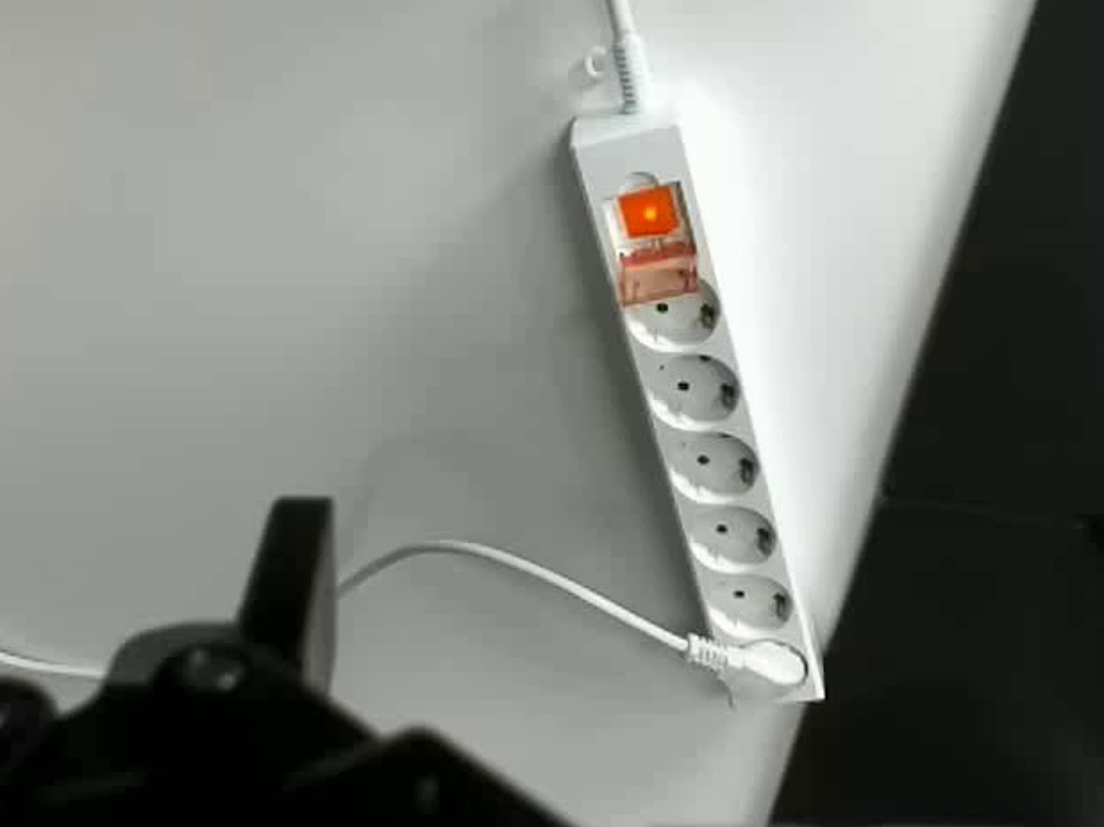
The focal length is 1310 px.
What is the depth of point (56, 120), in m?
0.614
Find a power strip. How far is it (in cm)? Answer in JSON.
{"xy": [633, 170], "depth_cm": 54.0}
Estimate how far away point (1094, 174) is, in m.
0.550
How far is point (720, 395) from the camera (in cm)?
59.3
